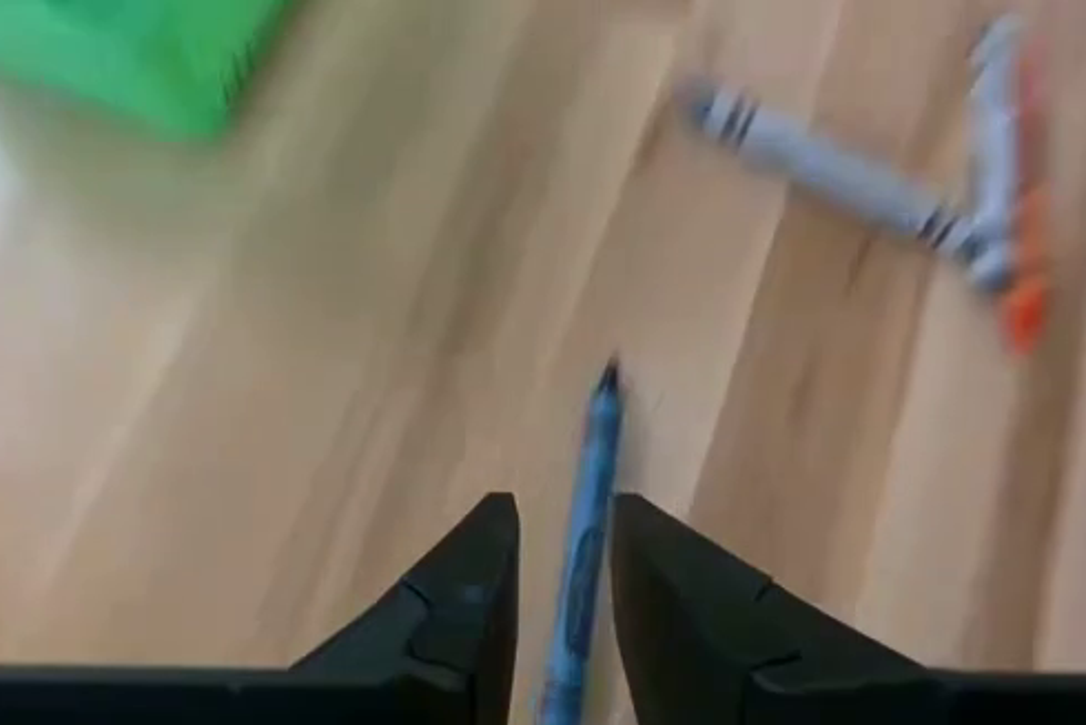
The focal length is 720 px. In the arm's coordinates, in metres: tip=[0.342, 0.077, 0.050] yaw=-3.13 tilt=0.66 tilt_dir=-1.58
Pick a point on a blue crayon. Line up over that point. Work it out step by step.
Blue crayon: at (561, 699)
Where the gripper would land: (545, 567)
Offset right in the picture ≈ 0.003 m
Offset up in the picture ≈ -0.029 m
Picture right, in the arm's axes = (cos(yaw), sin(yaw)) = (cos(-3.13), sin(-3.13)) = (-1.000, -0.012)
Picture up, in the arm's axes = (-sin(yaw), cos(yaw)) = (0.012, -1.000)
Move = offset right * picture right + offset up * picture up = 0.003 * (-1.000, -0.012) + (-0.029) * (0.012, -1.000) = (-0.003, 0.029) m
New position = tip + move = (0.342, 0.077) + (-0.003, 0.029) = (0.339, 0.106) m
Length of the move = sqrt((-0.003)^2 + 0.029^2) = 0.029 m
Lined up already (within 0.02 m)? 0.029 >= 0.02, so no
